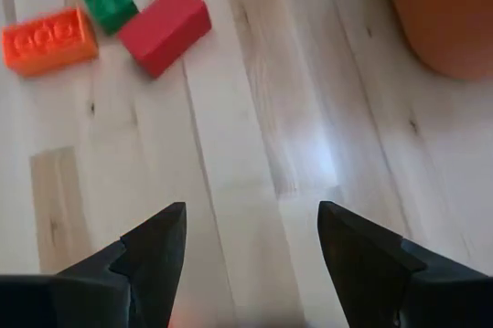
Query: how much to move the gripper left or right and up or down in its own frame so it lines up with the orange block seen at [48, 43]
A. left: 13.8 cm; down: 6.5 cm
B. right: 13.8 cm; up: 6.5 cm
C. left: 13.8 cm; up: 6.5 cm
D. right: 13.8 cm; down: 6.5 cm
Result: C
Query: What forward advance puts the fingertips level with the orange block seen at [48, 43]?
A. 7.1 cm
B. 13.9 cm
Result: B
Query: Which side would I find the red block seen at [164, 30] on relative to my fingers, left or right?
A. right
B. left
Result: B
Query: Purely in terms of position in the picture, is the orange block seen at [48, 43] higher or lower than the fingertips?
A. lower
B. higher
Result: B
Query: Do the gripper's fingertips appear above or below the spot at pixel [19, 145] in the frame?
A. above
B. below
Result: B
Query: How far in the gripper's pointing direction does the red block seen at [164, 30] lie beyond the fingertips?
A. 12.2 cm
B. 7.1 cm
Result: A
